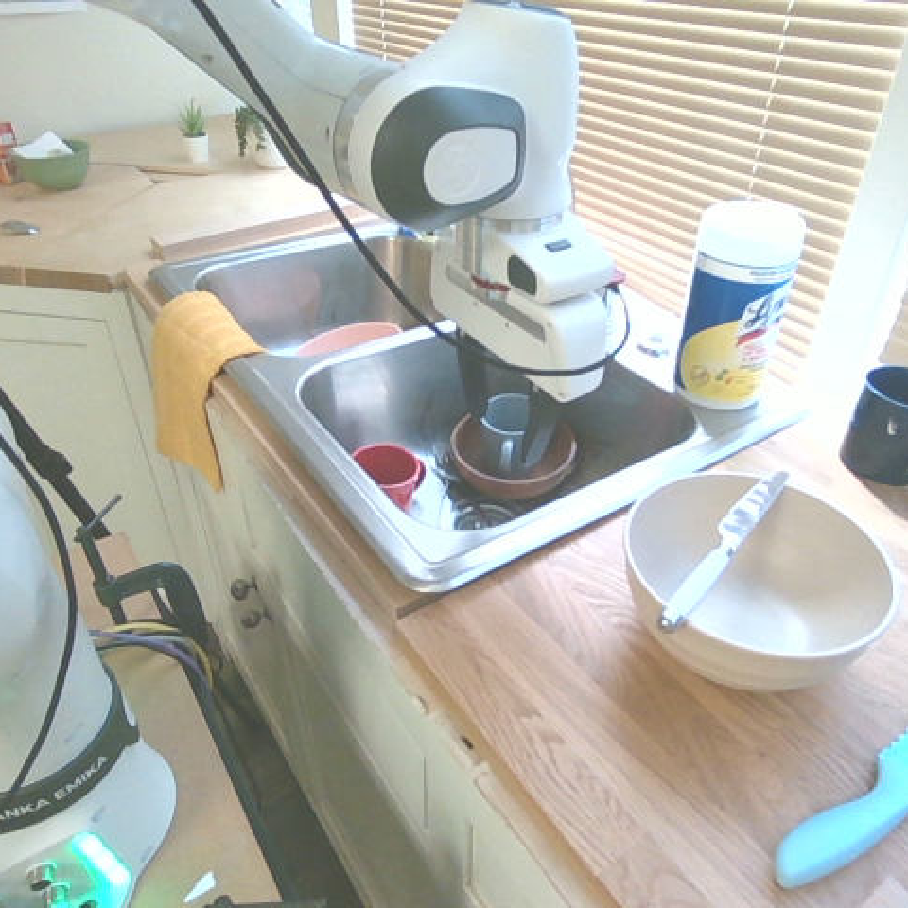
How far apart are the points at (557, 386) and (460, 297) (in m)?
0.137
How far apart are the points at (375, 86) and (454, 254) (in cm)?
18.9
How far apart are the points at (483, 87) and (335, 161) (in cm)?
10.4
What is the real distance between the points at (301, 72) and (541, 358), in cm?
25.6
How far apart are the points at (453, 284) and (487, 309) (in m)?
0.053
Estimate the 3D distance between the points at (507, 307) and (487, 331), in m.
0.040
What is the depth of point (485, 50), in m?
0.452
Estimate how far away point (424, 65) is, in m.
0.447
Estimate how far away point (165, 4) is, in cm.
39.7
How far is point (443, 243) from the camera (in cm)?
63.4
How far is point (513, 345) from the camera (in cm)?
59.3
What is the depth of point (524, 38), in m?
0.456
